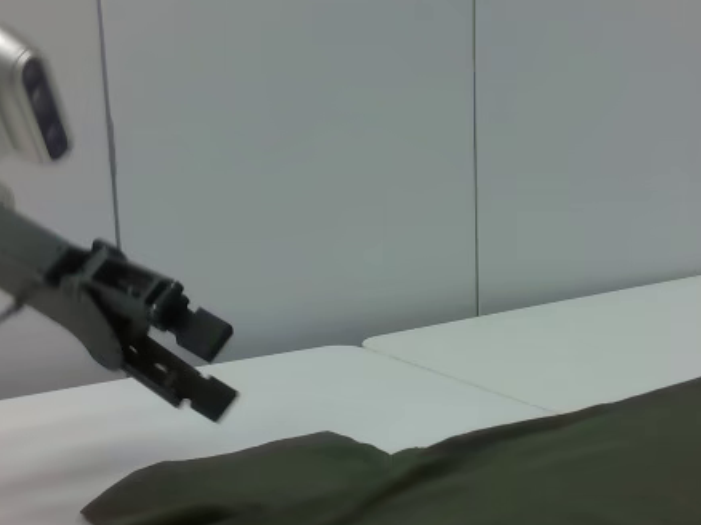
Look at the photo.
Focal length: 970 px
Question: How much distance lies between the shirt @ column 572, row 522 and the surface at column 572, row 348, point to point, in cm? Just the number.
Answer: 39.5

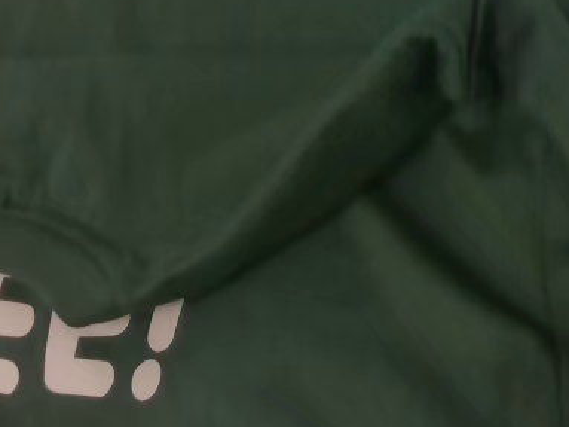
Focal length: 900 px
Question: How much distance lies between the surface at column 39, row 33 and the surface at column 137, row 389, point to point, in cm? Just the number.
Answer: 15.8

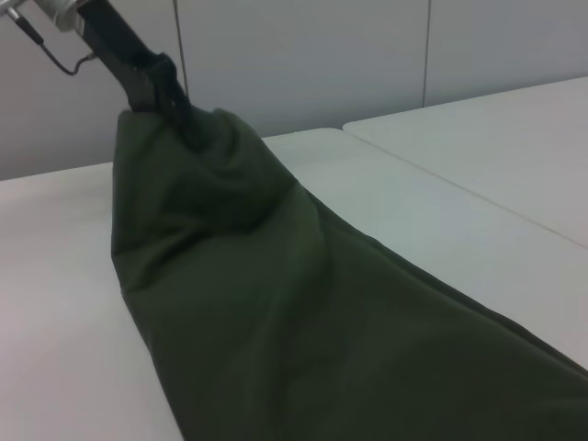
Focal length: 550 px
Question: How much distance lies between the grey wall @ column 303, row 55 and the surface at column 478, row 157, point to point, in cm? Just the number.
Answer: 31.1

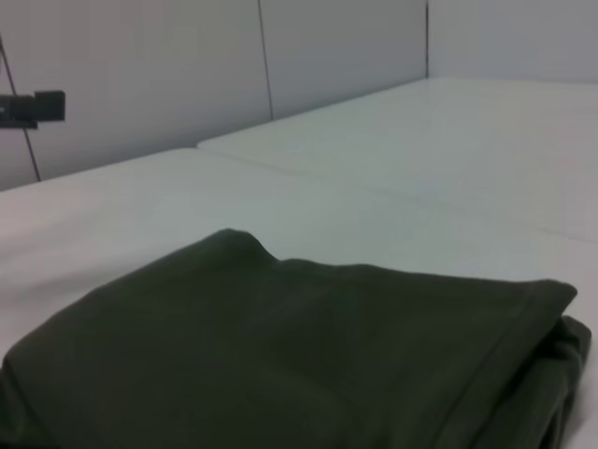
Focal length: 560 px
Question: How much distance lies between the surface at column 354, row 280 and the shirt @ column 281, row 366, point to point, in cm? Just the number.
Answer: 10.7

